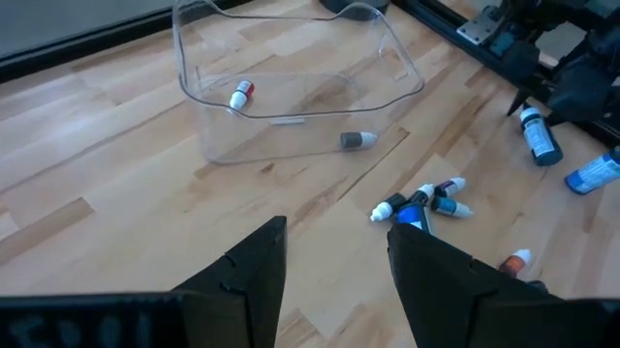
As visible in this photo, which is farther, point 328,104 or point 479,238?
point 328,104

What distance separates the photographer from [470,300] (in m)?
0.063

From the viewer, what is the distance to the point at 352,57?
517mm

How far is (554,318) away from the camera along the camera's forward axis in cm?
4.5

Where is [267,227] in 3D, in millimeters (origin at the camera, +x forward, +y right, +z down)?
(95, -14, 15)

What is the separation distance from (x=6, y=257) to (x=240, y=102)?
26.9 cm

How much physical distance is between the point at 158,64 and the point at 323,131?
9.46 inches

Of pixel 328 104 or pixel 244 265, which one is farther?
pixel 328 104

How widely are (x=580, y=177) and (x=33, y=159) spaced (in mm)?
678

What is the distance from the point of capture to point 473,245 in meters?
0.371

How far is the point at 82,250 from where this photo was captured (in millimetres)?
280

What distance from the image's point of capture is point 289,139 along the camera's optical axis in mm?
398

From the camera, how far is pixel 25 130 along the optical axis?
329 millimetres

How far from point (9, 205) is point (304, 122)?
0.316 m

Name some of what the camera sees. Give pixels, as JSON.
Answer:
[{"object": "clear tray", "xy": [209, 126]}]

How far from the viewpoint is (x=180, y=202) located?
32.4 centimetres

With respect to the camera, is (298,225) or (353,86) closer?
(298,225)

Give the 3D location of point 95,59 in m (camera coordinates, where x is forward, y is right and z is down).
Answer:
(0.402, -0.281, -0.153)
